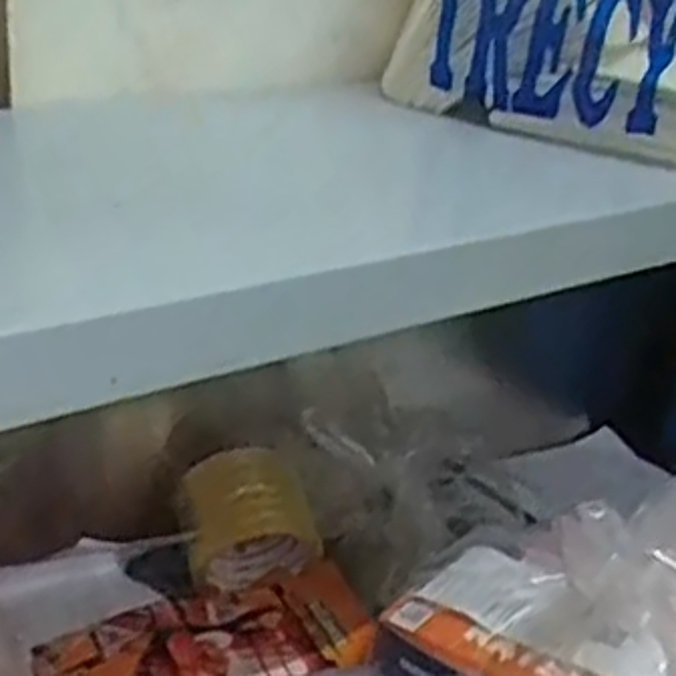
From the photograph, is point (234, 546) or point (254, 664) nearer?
point (254, 664)

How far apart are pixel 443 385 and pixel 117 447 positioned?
53.8 cm

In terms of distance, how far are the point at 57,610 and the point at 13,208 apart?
25.0 centimetres

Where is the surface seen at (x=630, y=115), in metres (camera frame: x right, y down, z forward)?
(0.177, -0.134, 0.721)

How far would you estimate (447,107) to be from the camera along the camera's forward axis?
79.0 centimetres

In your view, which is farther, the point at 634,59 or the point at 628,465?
the point at 628,465

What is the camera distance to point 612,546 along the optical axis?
627 millimetres

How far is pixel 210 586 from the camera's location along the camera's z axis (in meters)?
0.881

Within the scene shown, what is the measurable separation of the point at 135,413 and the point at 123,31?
11.20 inches

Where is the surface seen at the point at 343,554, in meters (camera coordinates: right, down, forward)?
(0.004, 0.171, 0.942)

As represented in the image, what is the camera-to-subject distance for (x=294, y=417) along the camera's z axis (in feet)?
3.174

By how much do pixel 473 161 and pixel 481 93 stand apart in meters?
0.047

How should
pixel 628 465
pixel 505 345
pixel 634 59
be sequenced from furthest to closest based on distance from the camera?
pixel 505 345, pixel 628 465, pixel 634 59

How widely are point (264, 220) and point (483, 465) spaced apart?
34.0cm

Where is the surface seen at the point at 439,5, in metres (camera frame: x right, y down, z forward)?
(0.065, -0.210, 0.771)

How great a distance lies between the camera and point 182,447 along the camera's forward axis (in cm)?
92.3

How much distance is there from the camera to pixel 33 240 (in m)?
0.761

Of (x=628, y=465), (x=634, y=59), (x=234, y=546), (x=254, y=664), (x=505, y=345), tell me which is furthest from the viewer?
(x=505, y=345)

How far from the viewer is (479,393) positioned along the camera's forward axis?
134.0cm

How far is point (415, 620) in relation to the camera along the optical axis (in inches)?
30.13

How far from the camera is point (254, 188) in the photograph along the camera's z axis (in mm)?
806

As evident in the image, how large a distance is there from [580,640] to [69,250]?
40.2cm

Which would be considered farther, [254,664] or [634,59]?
[254,664]
